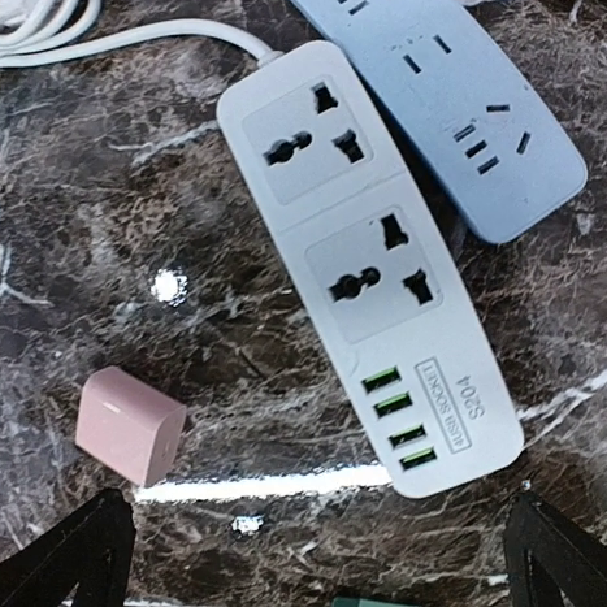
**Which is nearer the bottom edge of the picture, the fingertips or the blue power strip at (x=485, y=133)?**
The fingertips.

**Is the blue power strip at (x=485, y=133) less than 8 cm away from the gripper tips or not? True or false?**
False.

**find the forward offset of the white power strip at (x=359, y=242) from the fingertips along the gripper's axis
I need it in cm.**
Roughly 6.9 cm.

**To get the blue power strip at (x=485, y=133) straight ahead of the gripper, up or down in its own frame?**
Up.

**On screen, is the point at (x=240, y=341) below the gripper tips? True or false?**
False.

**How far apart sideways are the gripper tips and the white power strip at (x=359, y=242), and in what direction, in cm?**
Right 1.2 cm.

